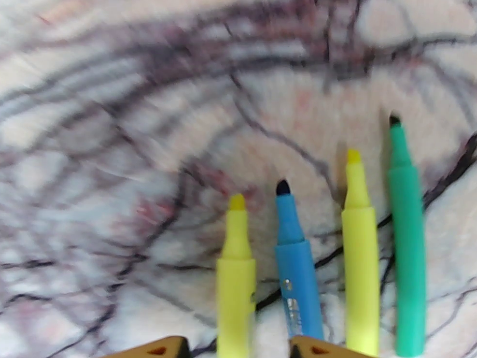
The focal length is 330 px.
Sharing only one half of the picture, right or left, which half would mostly show the green pen seen at (x=407, y=205)?
=> right
Should the camera swing right or left to carry the green pen seen at (x=407, y=205) away from the centre of the view?
=> left
